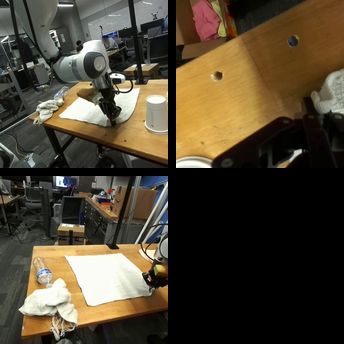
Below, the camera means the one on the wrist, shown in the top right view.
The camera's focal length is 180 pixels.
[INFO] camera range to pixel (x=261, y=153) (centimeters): 9.7
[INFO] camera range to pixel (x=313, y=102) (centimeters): 15.1
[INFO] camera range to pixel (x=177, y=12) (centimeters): 89.3
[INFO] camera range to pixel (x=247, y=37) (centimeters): 16.5
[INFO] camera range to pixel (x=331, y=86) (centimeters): 15.6
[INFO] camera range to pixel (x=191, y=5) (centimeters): 100.1
